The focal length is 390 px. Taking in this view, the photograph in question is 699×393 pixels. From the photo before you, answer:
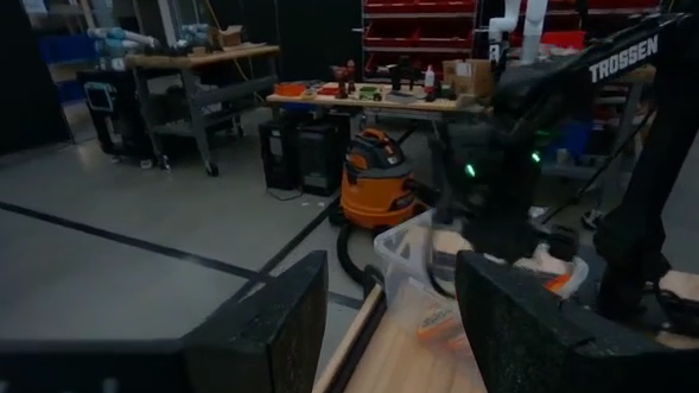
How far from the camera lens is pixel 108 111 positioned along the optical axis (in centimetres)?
362.9

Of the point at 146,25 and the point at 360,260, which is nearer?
the point at 360,260

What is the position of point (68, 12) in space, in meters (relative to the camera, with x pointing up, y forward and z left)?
(2.368, 5.083, 3.616)

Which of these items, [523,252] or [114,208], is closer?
[523,252]

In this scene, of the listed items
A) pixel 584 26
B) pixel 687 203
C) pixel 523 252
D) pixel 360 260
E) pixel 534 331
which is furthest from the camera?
pixel 584 26

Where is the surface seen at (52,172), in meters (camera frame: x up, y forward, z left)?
(0.227, 3.757, 2.840)

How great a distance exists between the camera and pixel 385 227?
243.2 centimetres

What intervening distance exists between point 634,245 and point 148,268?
2.359m

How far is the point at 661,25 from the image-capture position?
0.418 metres

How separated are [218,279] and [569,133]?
235.9 centimetres

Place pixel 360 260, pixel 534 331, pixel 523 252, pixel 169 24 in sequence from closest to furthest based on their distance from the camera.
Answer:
pixel 534 331 < pixel 523 252 < pixel 360 260 < pixel 169 24

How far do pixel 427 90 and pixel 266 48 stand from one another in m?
1.826

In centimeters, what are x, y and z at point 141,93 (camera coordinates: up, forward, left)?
(92.5, 351.0, 185.9)

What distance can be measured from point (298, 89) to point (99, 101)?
1933 mm

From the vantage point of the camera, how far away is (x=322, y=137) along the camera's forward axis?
2884mm

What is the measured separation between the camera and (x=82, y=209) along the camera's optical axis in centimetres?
300.4

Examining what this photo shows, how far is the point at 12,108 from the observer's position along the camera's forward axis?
4053 millimetres

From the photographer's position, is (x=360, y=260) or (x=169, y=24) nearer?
(x=360, y=260)

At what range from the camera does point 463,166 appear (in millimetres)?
406

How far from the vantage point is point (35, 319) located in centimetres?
190.2

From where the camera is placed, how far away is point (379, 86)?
3.213 meters

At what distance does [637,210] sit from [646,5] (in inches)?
151.21

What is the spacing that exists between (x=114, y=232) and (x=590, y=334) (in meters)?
3.084
